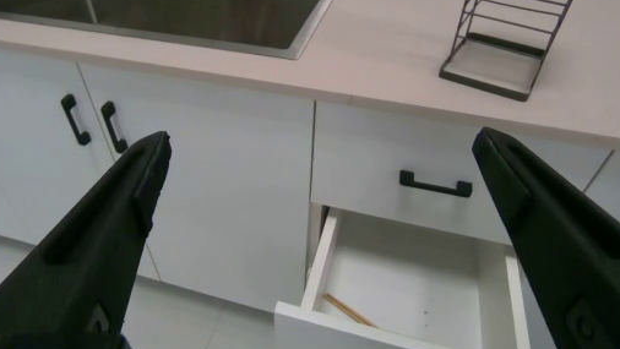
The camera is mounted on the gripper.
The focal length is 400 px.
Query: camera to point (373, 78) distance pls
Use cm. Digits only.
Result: 55.3
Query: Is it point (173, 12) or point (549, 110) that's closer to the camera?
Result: point (549, 110)
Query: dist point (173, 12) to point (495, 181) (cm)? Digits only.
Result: 101.6
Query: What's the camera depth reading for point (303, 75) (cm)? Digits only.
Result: 55.1
